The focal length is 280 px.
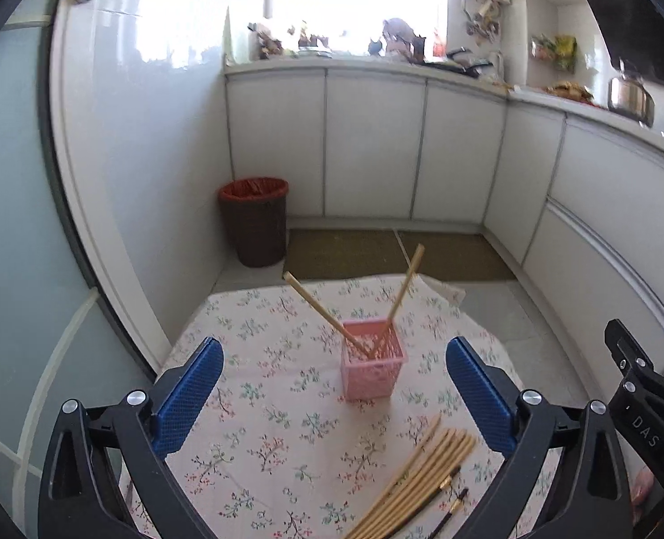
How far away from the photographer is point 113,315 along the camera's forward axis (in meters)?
0.300

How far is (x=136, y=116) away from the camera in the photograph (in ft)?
1.363

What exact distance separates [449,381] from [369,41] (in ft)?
5.668

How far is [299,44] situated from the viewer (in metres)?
1.192

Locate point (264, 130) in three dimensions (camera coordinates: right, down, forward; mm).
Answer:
(-277, -565, 996)

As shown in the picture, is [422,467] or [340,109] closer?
[422,467]

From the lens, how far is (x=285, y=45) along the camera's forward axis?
1.186 metres

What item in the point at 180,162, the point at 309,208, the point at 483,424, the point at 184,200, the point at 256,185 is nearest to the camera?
the point at 483,424

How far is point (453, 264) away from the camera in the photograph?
1.113 metres

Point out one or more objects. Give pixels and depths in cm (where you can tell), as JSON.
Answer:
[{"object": "red liner", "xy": [254, 189], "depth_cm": 107.6}, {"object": "pink slotted basket", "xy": [372, 359]}, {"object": "floral tablecloth", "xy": [264, 423], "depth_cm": 33.7}]

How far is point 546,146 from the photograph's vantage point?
2.311ft

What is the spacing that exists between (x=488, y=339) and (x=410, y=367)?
180mm

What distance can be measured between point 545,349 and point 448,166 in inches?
33.87

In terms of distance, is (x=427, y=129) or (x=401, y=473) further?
(x=427, y=129)

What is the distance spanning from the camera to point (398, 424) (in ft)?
1.108

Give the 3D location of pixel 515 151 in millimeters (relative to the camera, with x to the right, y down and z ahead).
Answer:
(786, -504, 907)

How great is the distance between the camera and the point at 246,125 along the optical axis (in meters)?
0.980

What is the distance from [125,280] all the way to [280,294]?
302 mm
